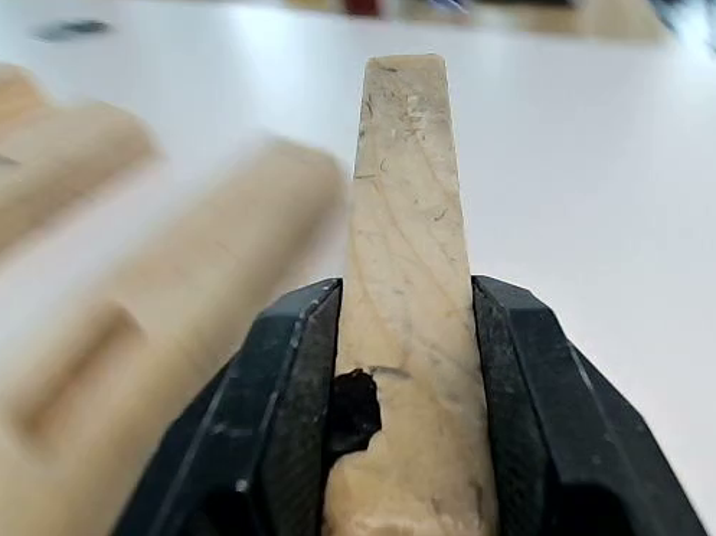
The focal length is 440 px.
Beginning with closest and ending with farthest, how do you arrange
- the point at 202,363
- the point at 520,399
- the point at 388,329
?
the point at 520,399
the point at 388,329
the point at 202,363

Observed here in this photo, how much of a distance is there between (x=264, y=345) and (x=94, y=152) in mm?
194

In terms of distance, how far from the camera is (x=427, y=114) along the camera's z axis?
0.467 feet

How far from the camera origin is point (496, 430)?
0.067m

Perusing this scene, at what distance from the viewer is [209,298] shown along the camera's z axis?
0.127 meters

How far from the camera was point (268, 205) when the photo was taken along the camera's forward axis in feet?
0.521

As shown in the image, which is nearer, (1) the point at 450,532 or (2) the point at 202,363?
(1) the point at 450,532

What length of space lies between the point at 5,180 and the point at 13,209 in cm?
1.3

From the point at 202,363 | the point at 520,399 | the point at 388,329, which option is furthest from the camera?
the point at 202,363

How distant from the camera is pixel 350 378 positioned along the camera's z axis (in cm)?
8.1

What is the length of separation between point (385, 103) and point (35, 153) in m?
0.162

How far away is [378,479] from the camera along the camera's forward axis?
69 millimetres

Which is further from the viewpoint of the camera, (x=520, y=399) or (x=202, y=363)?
(x=202, y=363)

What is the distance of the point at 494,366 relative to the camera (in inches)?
2.81

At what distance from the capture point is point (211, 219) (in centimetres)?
15.3

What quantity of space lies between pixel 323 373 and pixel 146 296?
0.076 meters

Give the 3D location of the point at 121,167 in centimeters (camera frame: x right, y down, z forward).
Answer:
(-11.7, -5.0, 23.1)

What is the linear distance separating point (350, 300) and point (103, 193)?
18.0 centimetres

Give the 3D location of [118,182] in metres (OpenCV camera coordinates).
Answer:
(-0.117, -0.042, 0.230)

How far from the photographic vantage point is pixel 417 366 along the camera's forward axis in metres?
0.080

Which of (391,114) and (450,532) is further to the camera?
(391,114)

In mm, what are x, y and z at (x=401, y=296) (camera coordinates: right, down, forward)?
(9, 6, 93)
